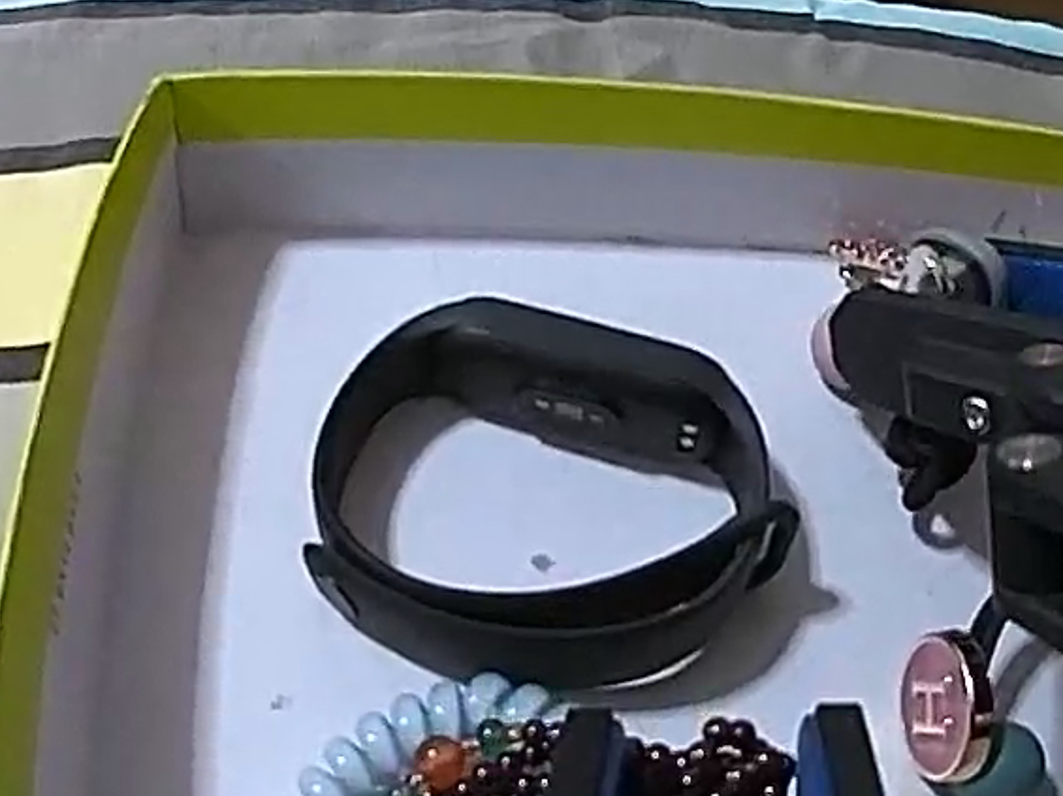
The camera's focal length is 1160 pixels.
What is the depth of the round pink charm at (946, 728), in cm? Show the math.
Physical size ≈ 2.0 cm
Opposite edges: (939, 632), (950, 783)
Apparent size = √((950 - 939)² + (783 - 632)²) = 151 px
Depth = focal length × physical size / apparent size = 1160 × 2.0 / 151 = 15.4 cm
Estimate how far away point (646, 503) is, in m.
0.174
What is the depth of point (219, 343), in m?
0.174
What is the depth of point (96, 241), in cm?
14.3
